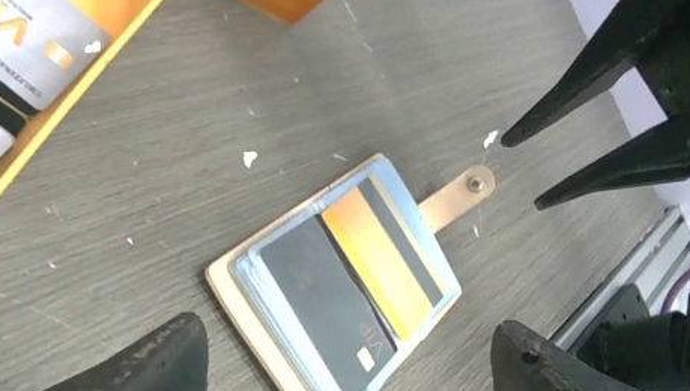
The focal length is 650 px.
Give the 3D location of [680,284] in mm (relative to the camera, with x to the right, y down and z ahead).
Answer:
(348, 93, 658)

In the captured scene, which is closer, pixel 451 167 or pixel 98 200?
pixel 98 200

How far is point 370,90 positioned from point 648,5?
19.4 cm

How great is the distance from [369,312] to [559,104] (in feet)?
0.454

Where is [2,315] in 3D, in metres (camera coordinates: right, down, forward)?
(-0.124, 0.043, 0.232)

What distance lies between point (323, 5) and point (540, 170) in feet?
0.769

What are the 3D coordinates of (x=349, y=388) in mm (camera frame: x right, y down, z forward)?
(2, 92, 304)

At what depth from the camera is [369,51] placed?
43.8 cm

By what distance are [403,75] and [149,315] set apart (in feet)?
0.847

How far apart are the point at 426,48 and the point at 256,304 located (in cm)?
26.7

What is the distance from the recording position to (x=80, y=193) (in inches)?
10.61

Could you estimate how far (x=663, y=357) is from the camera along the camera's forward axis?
0.442 meters

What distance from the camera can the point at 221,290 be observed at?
0.287 meters

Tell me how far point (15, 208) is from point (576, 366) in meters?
0.220

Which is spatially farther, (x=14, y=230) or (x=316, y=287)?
(x=316, y=287)

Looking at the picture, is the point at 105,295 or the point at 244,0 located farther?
the point at 244,0

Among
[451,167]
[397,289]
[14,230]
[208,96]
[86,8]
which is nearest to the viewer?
[14,230]

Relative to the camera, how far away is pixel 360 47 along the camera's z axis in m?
0.433

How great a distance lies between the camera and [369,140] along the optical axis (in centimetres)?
40.6

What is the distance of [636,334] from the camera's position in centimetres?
46.5

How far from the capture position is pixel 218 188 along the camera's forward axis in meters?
0.316

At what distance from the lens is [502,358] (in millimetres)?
135

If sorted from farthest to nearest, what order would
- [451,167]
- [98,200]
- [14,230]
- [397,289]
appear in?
[451,167] → [397,289] → [98,200] → [14,230]
